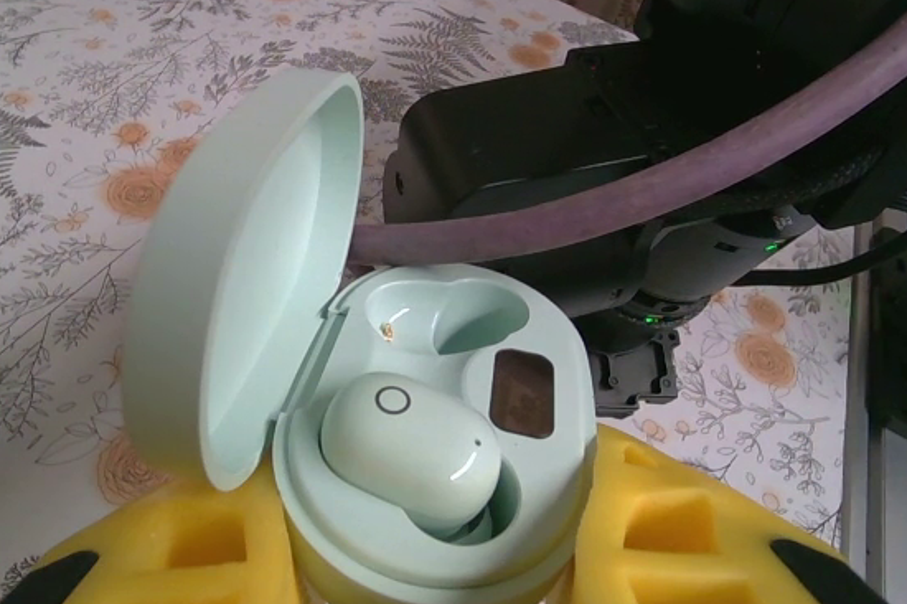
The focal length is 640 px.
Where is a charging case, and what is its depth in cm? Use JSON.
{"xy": [243, 339], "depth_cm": 9.6}
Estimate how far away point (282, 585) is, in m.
0.067
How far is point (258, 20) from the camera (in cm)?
54.5
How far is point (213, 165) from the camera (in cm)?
7.8
